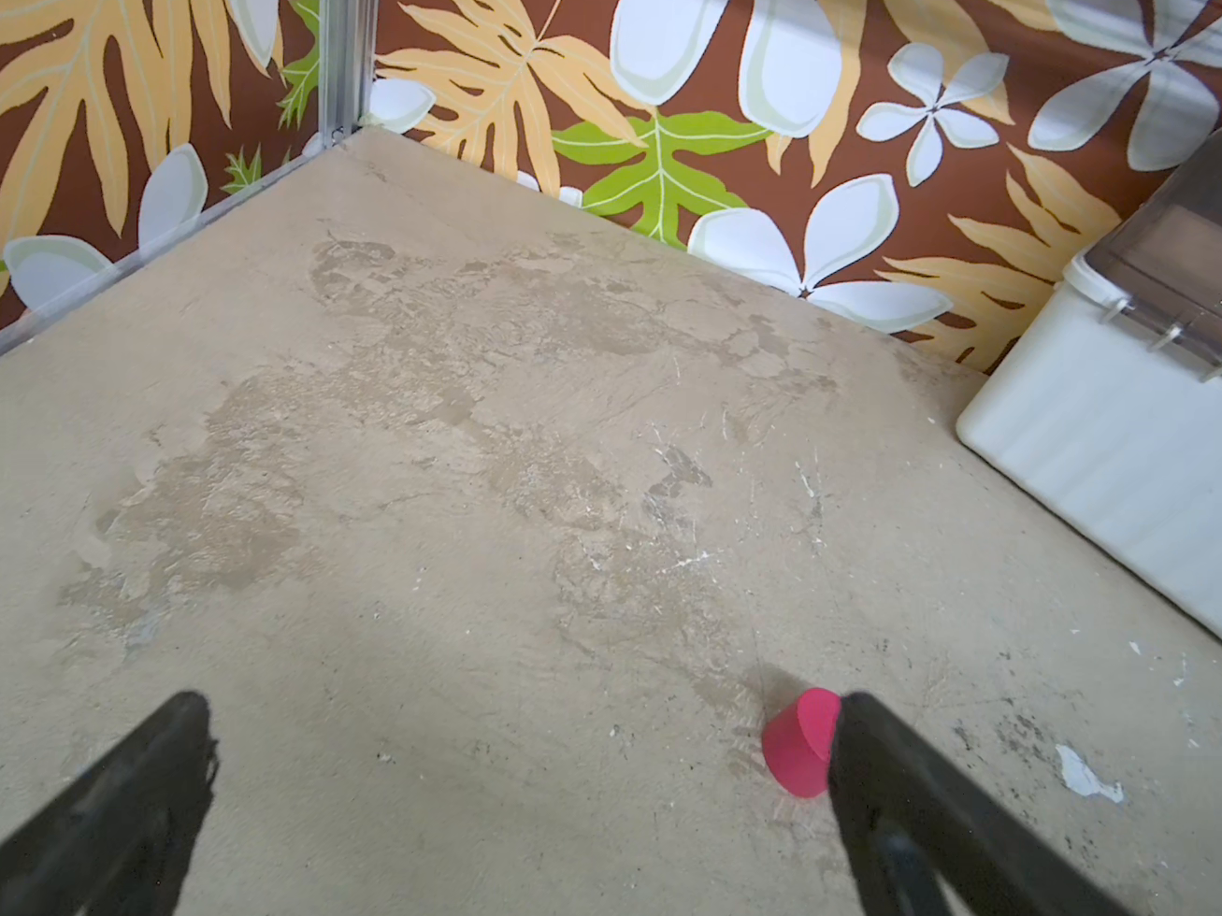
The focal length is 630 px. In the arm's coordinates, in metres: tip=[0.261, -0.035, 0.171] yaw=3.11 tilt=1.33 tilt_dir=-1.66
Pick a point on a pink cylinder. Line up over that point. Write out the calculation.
Pink cylinder: pixel (797, 744)
Where the gripper would land: below the image
Gap right in the image ≈ 0.150 m
Gap up in the image ≈ 0.060 m
Image right, in the arm's axes = (cos(yaw), sin(yaw)) = (cos(3.11), sin(3.11)) = (-1.000, 0.032)
Image up, in the arm's axes = (-sin(yaw), cos(yaw)) = (-0.032, -1.000)
Move = gap right * image right + gap up * image up = 0.150 * (-1.000, 0.032) + 0.060 * (-0.032, -1.000) = (-0.152, -0.055) m
New position = tip + move = (0.261, -0.035) + (-0.152, -0.055) = (0.109, -0.090) m
Length of the move = sqrt((-0.152)^2 + (-0.055)^2) = 0.162 m
Lined up before moving (within 0.02 m)? 0.162 >= 0.02, so no
